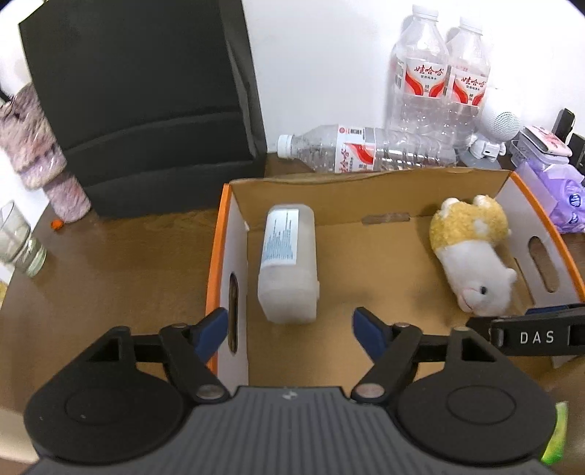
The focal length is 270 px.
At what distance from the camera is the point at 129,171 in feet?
0.918

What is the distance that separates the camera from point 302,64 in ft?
0.967

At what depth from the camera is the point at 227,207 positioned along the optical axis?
22.9 centimetres

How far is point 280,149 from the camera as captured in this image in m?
0.331

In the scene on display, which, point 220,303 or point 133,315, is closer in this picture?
point 220,303

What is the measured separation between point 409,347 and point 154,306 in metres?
0.252

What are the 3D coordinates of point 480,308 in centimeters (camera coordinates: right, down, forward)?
(16.2, 5.4, 19.0)

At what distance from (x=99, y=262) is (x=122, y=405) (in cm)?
32.5

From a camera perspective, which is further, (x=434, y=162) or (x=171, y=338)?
(x=434, y=162)

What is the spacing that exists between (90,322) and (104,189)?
172 millimetres

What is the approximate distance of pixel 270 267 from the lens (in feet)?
0.637

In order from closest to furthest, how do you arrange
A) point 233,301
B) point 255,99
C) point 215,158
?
point 233,301, point 215,158, point 255,99

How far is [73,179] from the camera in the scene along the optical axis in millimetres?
306

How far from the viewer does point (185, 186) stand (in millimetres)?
301

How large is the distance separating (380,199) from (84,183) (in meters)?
0.374

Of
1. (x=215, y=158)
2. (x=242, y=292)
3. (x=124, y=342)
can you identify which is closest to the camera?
(x=124, y=342)

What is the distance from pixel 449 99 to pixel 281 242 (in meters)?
0.288

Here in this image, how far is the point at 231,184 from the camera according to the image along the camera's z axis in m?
0.244

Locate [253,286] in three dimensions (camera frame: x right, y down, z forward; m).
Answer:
(-0.036, 0.039, 0.255)

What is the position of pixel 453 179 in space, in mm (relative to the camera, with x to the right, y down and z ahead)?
(172, -70, 247)

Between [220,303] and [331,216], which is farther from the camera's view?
[331,216]

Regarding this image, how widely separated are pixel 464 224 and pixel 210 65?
0.875 feet

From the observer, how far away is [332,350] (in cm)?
21.5
